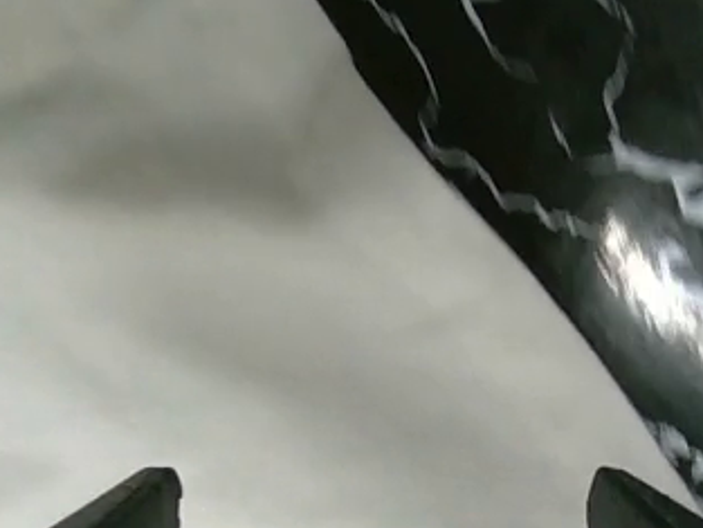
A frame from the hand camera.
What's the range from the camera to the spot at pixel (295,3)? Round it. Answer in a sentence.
The camera is 8 inches from the spot at pixel (295,3).

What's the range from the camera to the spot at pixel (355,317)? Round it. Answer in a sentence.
The camera is 8 inches from the spot at pixel (355,317).

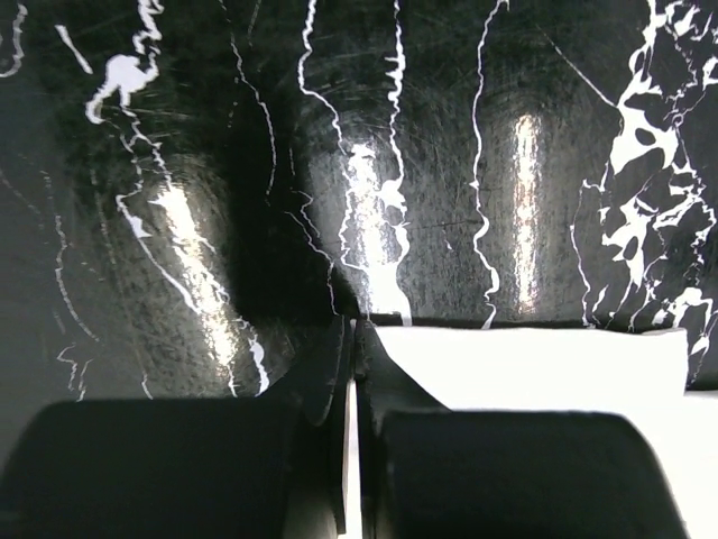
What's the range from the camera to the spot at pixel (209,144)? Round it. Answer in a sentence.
The camera is 5 inches from the spot at pixel (209,144).

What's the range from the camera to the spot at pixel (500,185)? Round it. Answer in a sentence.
The camera is 6 inches from the spot at pixel (500,185).

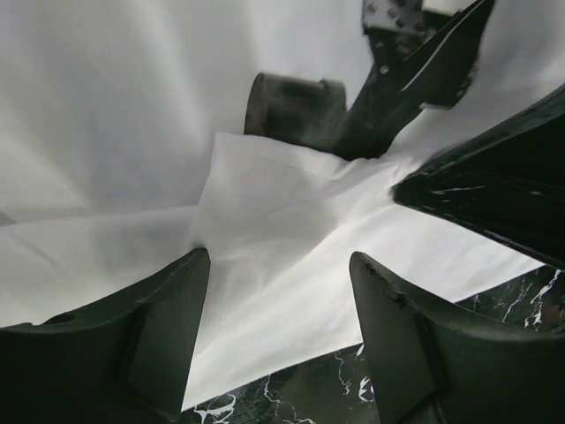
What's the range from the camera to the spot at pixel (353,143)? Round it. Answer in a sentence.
The camera is 6 inches from the spot at pixel (353,143).

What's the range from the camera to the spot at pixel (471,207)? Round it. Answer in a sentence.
The camera is 6 inches from the spot at pixel (471,207).

